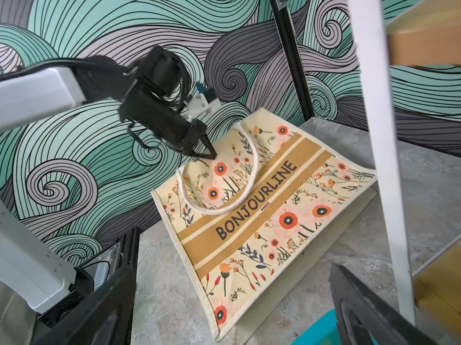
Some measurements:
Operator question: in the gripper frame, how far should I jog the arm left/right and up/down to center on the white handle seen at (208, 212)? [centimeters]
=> It's 4.0 centimeters left and 20.0 centimeters down.
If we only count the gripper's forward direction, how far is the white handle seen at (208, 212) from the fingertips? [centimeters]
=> Around 27.7 centimeters forward.
